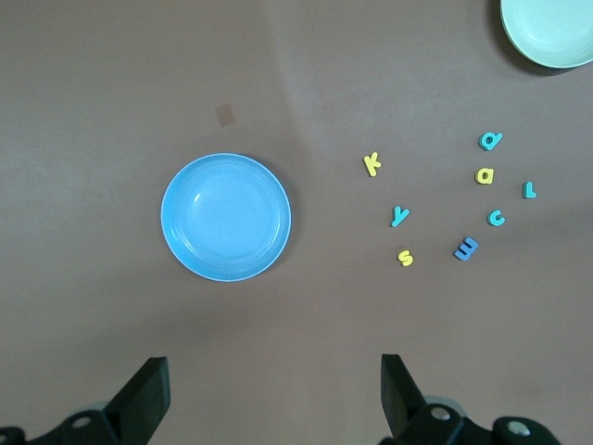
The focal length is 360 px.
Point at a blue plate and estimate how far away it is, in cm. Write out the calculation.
Pixel: (225, 218)
Edge pixels: (160, 217), (291, 217)
Size in pixels = 291 - 160 = 131 px
Real size ≈ 19.9 cm
Depth = focal length × real size / size in pixels = 360 × 19.9 / 131 = 54.7 cm
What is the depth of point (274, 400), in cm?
61.9
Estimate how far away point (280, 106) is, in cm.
54.9
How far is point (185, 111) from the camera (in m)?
0.546
